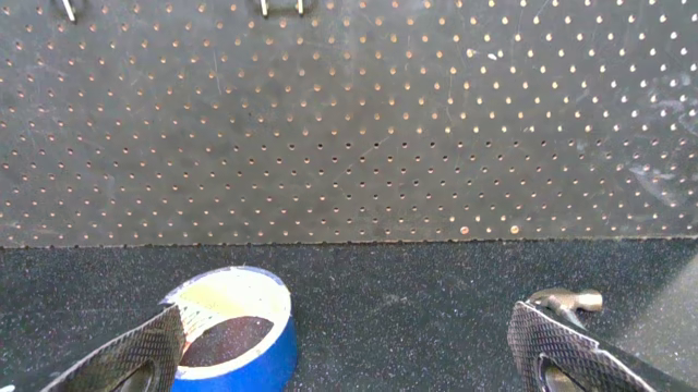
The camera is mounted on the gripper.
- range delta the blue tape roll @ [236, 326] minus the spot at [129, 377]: 21 centimetres
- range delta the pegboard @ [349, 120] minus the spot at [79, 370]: 25 centimetres
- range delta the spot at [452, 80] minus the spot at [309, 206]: -5 centimetres
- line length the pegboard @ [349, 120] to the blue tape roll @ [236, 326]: 19 centimetres
